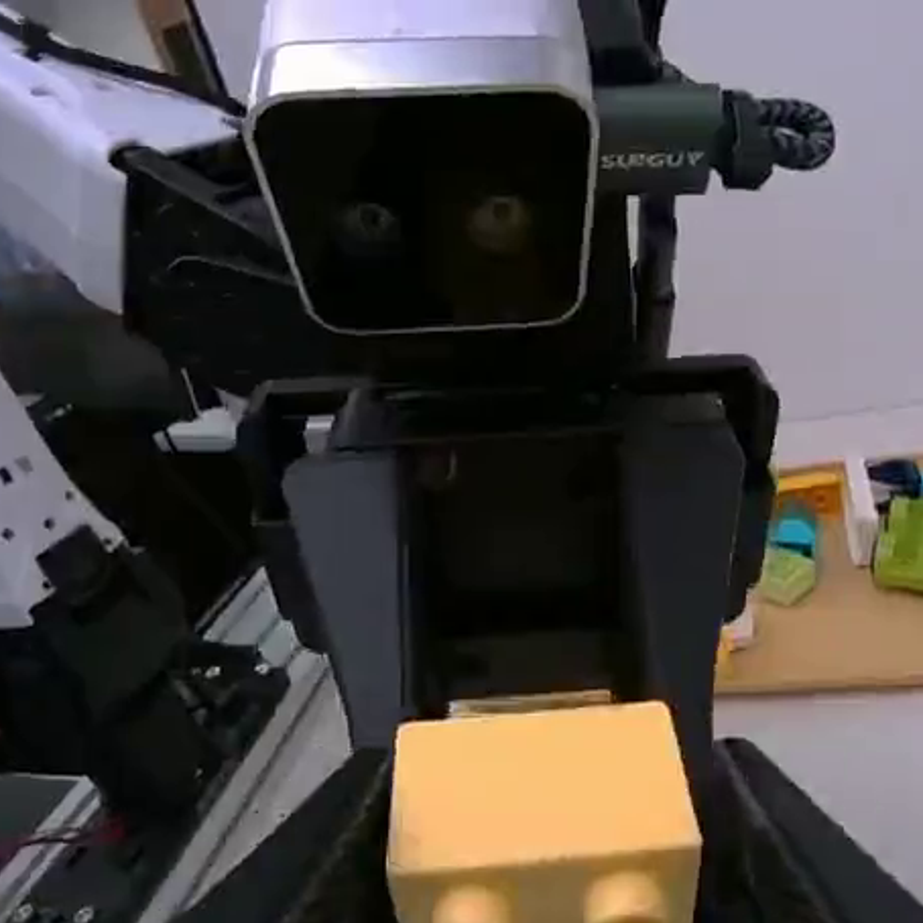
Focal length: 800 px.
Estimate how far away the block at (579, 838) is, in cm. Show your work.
Real span ≈ 3.1 cm
Edge pixels: (389, 838), (700, 838)
Span in the image = 700 − 389 = 311 px
Depth = focal length × real span ÷ span in the image = 800 × 3.1 ÷ 311 = 8.0 cm
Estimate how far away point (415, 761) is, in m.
0.086
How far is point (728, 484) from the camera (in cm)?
12.8
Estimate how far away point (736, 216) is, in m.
0.715
